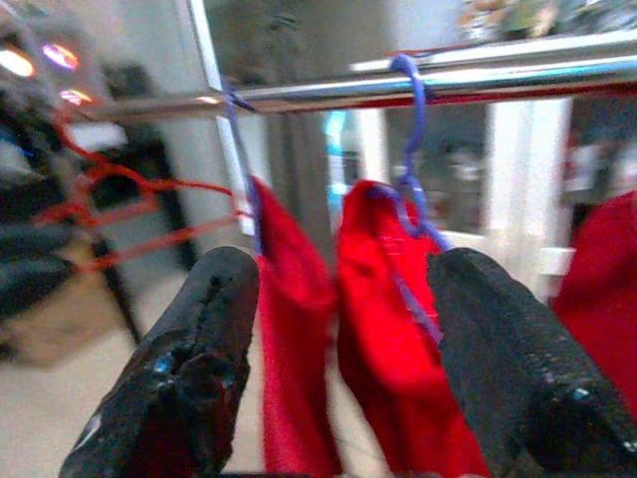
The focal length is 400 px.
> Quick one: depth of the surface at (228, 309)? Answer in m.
0.075 metres or so.
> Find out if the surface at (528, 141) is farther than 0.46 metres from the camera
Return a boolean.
True
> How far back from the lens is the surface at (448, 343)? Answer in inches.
Approximately 3.6 inches.
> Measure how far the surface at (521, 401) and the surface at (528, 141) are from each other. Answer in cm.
About 92.5 centimetres.
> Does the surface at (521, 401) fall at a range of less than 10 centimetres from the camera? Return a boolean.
True
